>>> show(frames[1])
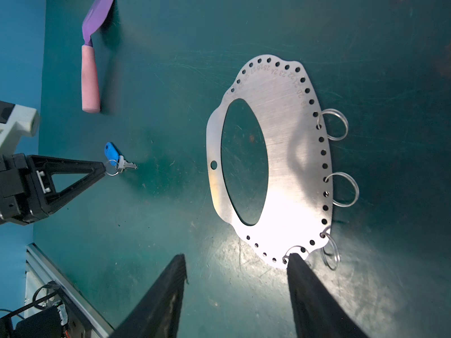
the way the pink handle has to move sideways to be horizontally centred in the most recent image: right.
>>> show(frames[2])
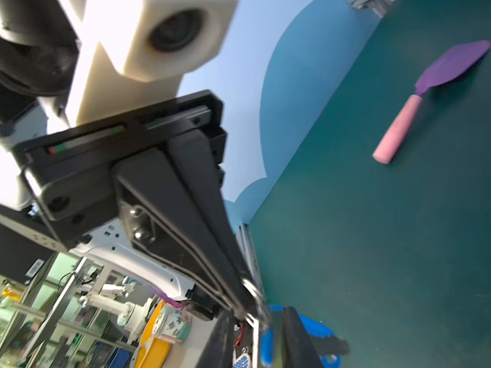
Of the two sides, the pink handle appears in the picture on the right.
